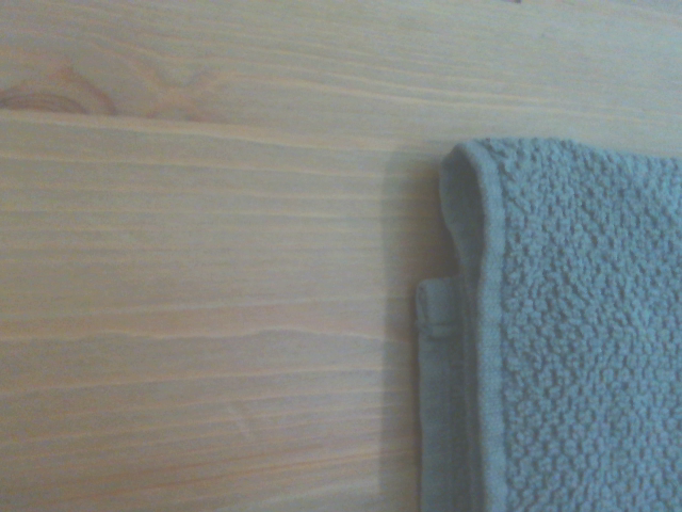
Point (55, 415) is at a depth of 14.4 centimetres.
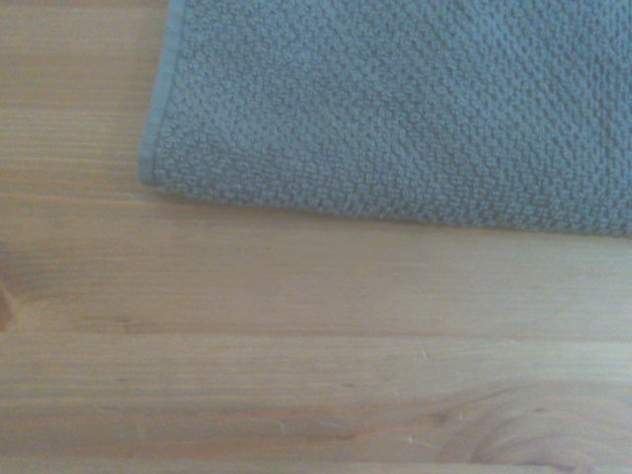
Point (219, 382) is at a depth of 20.2 centimetres.
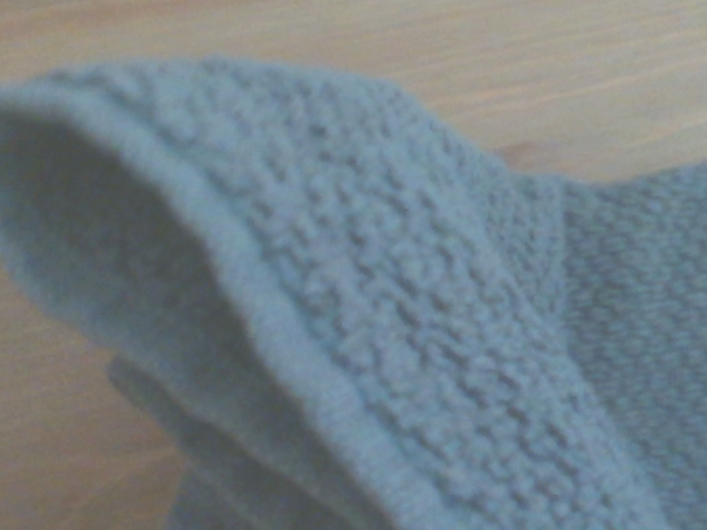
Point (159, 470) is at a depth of 25.9 centimetres.
